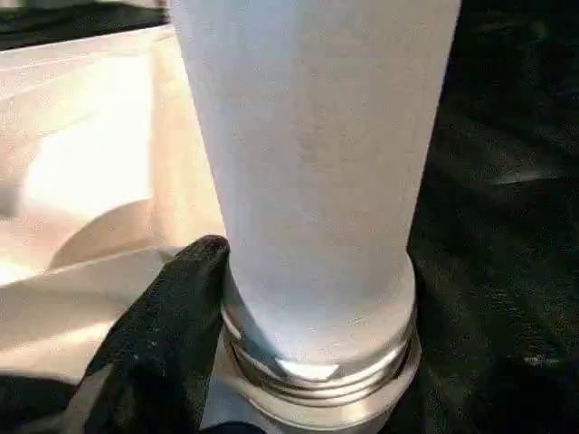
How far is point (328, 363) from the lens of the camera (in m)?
0.078

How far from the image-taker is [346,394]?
8.1cm

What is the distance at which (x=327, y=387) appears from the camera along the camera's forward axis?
3.16 inches

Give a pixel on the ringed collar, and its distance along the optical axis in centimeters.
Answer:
(317, 371), 7.9 centimeters

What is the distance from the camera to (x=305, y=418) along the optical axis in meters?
0.083

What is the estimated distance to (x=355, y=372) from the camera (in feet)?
0.260
